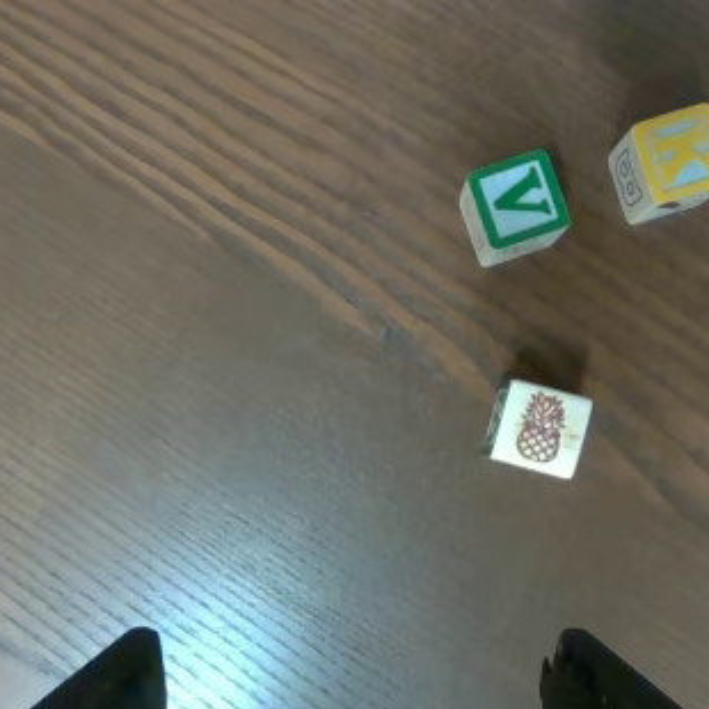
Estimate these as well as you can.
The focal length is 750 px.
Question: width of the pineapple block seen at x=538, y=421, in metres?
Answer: Roughly 0.033 metres

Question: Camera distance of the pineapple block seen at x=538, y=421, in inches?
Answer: Roughly 10.4 inches

